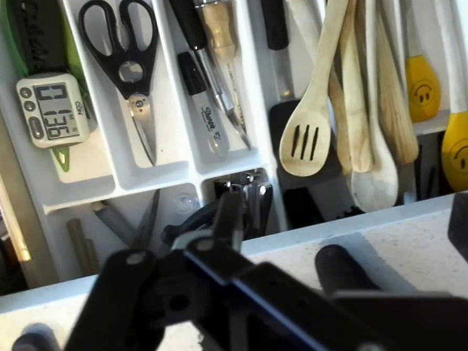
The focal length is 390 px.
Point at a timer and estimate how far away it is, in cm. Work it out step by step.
Pixel: (53, 110)
Edge pixels: (43, 74), (63, 145)
Size in pixels = √((63 − 43)² + (145 − 74)²) = 74 px
Actual size ≈ 8.3 cm
Distance = focal length × actual size / size in pixels = 390 × 8.3 / 74 = 43.7 cm
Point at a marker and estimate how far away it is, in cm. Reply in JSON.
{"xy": [204, 106], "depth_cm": 48.6}
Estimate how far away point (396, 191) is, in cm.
45.8
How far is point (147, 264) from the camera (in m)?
0.106
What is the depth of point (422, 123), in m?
0.535
